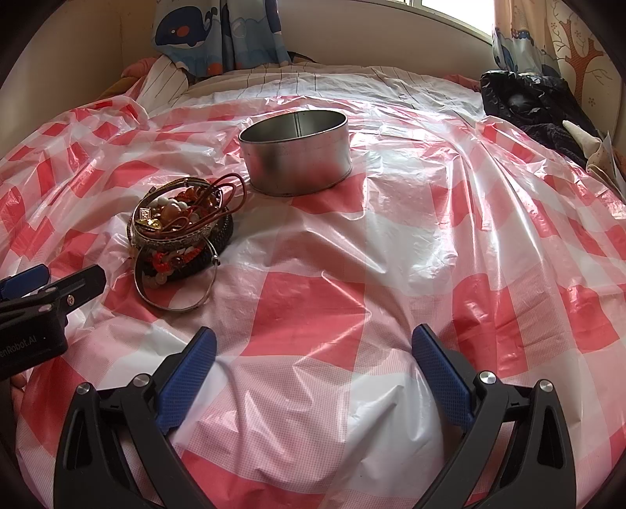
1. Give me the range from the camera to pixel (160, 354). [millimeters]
approx. 98mm
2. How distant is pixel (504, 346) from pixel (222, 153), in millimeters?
approx. 307mm
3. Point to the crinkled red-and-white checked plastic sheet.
(352, 274)
